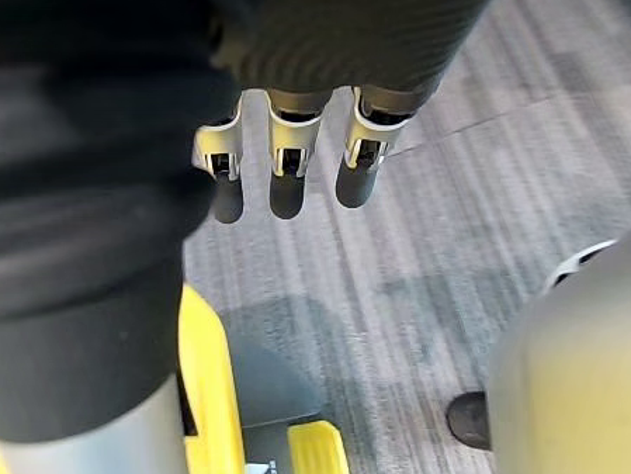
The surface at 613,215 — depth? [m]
0.575 metres
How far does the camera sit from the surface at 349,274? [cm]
64.6 centimetres
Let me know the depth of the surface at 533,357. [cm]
15.4 centimetres
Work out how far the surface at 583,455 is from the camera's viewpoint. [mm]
138 millimetres
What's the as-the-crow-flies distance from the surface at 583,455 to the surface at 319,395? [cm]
49.6 centimetres
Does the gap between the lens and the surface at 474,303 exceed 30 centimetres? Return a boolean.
true
